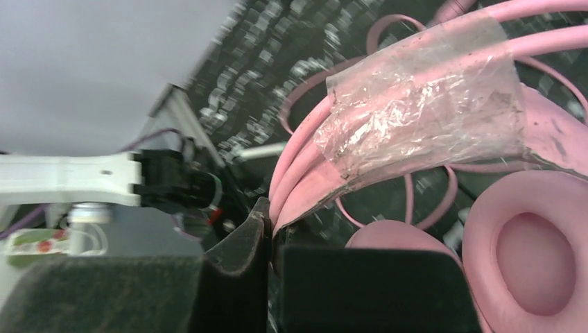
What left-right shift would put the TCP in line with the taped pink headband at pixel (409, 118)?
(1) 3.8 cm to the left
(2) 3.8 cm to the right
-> 2
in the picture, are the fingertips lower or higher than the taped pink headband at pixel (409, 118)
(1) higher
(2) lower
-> 2
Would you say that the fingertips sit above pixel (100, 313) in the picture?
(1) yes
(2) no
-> 1
